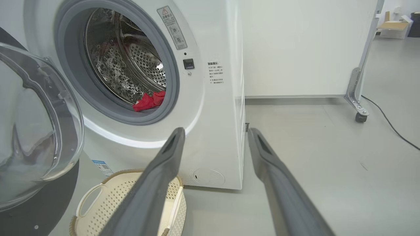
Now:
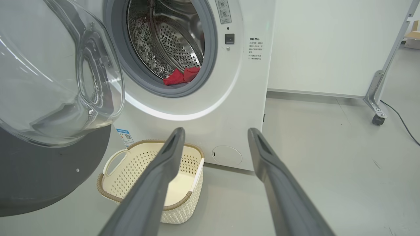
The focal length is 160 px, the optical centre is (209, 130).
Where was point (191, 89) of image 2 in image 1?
[160, 116]
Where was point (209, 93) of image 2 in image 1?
[179, 118]
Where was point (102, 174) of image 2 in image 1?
[75, 217]
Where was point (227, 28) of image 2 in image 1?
[184, 53]
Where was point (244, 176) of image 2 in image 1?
[230, 196]
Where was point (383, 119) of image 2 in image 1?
[365, 116]
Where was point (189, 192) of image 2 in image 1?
[166, 230]
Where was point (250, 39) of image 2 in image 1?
[208, 64]
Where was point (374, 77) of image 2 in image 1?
[351, 74]
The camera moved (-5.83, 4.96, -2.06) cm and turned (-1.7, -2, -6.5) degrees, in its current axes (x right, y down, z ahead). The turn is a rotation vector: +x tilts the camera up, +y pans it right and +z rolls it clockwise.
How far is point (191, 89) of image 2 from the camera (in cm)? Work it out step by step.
Same point in image 1: (160, 116)
Lens distortion: small
Without the rotation = (160, 116) rotated by (1.7, 2, 6.5) degrees = (168, 106)
Shift in x = 168 - 191 = -23 px
Pixels from centre = 168 - 209 = -41 px
Depth = (focal length * move right - pixels from centre * move ahead) / shift = (160 * (-5.83) - (-41) * (-2.06)) / (-23) = (-932.8 - 84.46) / (-23) = -1017.26 / (-23) = 44.2 cm
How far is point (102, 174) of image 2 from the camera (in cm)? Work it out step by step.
Same point in image 1: (75, 217)
Lens distortion: too large to triangulate
Depth: about 43.0 cm
